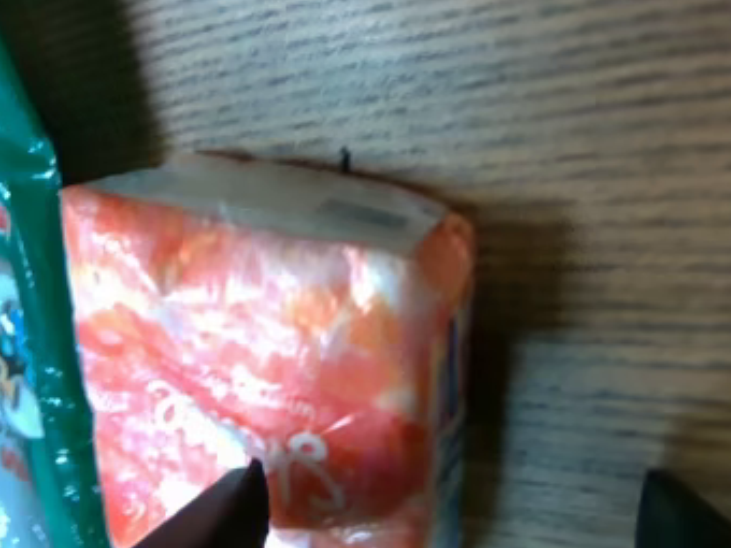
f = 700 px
**Question:** Check: pixel (26, 192) nearer than 6.5 centimeters to camera?
**Answer:** no

**Question:** Distance between pixel (18, 379) and pixel (476, 542) please
**Answer:** roughly 8.9 centimeters

**Question:** Estimate, in the real 3D scene, the distance from pixel (5, 61) to pixel (549, 409).
**Answer:** Straight line: 9.7 centimeters.

**Question:** Which of pixel (366, 310) and pixel (18, 379) is the camera farther from?
**Answer:** It would be pixel (18, 379).

